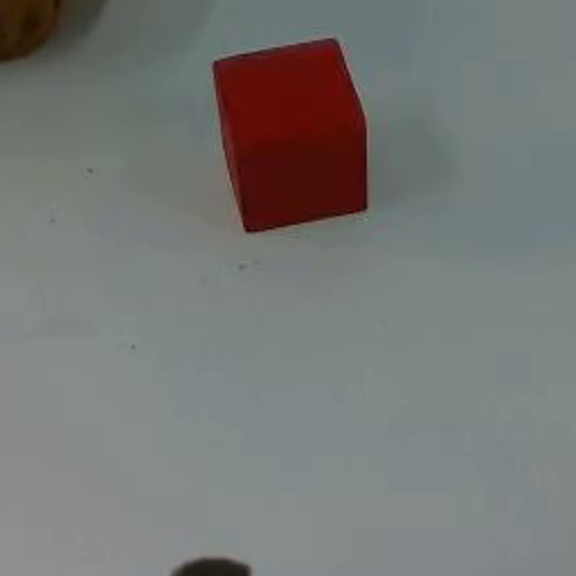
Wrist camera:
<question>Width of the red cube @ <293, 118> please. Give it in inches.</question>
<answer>approximately 2.0 inches</answer>
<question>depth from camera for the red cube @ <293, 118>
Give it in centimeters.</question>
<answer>approximately 49.7 centimeters</answer>
